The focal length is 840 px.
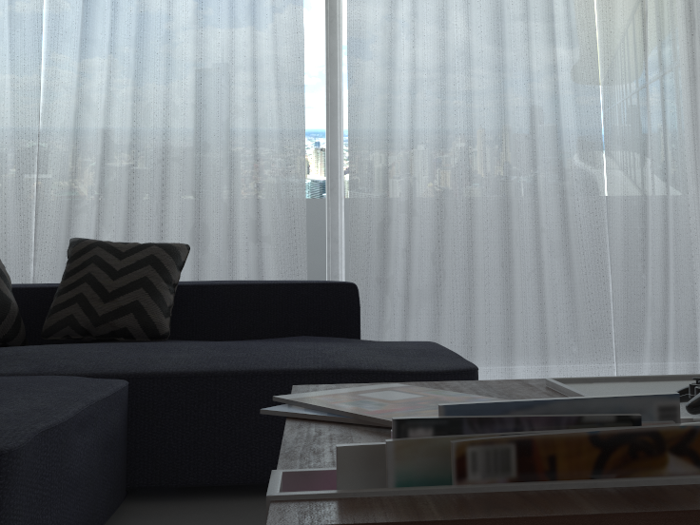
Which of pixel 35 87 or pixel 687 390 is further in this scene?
pixel 35 87

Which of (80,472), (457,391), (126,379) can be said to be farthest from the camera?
(126,379)

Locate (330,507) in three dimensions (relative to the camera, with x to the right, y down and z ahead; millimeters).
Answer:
(-14, 187, 675)

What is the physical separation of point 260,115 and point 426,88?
2.39 ft

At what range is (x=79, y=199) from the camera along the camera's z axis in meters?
3.51

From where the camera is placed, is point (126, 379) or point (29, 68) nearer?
point (126, 379)

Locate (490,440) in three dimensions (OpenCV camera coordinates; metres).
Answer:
(0.12, 0.15, 0.72)

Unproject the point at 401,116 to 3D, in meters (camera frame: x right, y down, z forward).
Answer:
(0.22, -0.63, 3.58)

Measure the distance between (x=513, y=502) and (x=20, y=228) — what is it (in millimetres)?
3229

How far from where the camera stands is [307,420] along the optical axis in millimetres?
1073

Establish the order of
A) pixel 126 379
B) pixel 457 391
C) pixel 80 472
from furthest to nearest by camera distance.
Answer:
pixel 126 379, pixel 80 472, pixel 457 391

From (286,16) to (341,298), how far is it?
1.40 metres

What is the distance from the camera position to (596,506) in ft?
2.15

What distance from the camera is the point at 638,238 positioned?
3.56m

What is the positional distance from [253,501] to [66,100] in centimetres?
220

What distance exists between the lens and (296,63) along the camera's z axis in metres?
3.58

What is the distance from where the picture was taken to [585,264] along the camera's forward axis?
359cm

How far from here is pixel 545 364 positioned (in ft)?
11.6

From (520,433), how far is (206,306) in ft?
7.43

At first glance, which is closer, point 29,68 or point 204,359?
point 204,359

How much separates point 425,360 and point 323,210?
5.05 ft

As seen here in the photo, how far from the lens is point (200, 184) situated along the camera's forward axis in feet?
11.5

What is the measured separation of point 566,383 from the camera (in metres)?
1.33
